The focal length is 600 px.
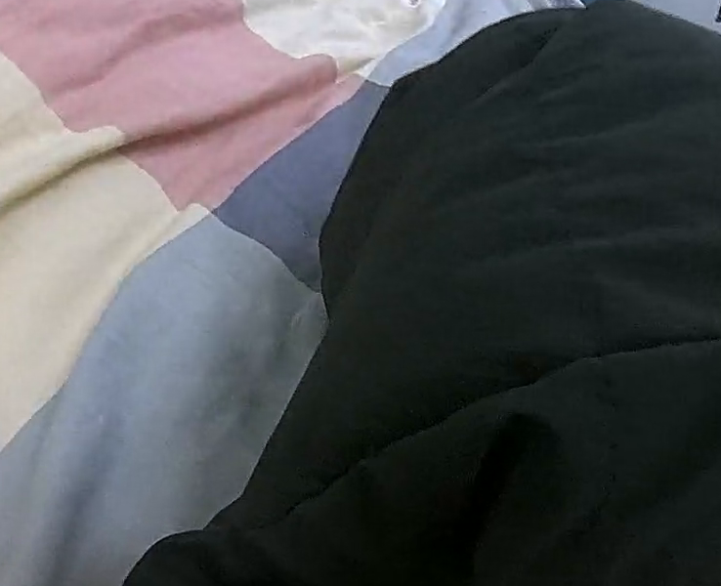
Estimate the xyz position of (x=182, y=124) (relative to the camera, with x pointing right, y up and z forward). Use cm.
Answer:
(-8.4, 8.1, 27.1)

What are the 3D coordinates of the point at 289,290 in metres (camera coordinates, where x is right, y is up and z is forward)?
(-0.027, 0.001, 0.230)

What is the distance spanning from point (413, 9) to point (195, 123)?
29.1 centimetres

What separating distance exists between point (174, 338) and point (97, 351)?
0.088 ft

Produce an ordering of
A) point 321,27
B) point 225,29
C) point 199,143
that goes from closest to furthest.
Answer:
1. point 199,143
2. point 225,29
3. point 321,27

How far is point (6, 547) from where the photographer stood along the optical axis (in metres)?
0.13

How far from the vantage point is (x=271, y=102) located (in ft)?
1.06

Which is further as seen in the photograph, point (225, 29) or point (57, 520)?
point (225, 29)

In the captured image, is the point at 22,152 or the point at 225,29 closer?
the point at 22,152

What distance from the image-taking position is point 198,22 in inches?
12.92

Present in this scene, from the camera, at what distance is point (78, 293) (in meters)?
0.19

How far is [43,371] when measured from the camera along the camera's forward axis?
170mm

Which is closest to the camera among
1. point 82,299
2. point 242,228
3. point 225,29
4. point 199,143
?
point 82,299

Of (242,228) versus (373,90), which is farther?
(373,90)

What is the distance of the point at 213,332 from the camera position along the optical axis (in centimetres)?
20.2

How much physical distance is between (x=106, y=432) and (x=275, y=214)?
0.426 feet

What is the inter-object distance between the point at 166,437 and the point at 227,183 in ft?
0.44

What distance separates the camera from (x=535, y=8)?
61.0 centimetres

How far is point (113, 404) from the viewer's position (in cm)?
16.8

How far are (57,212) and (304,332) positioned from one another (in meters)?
0.11

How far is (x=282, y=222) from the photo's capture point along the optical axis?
258 millimetres

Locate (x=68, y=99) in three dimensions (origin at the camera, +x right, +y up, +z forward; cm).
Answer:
(-13.2, 9.0, 24.3)

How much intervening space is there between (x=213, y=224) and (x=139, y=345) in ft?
0.24
